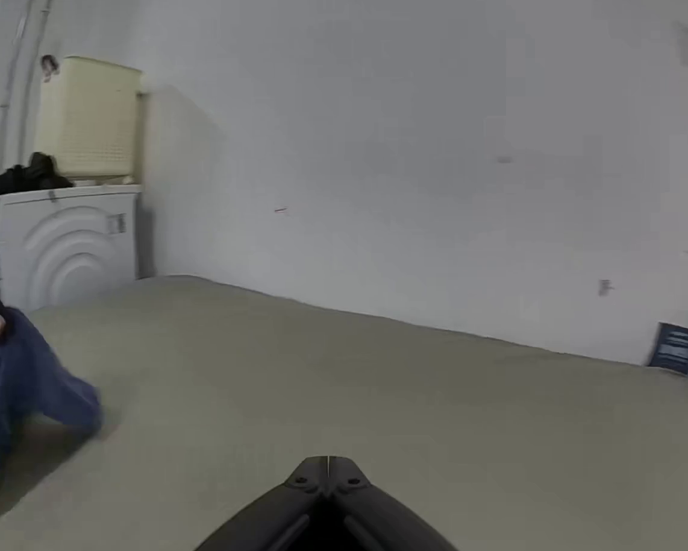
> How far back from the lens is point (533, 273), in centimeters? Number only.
82.5
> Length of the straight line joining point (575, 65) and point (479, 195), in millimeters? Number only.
481
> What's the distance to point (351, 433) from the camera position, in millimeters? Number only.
416
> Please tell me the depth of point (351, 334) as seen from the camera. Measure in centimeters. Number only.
78.1
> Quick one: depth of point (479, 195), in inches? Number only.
33.2
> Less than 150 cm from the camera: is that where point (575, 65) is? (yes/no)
Yes.
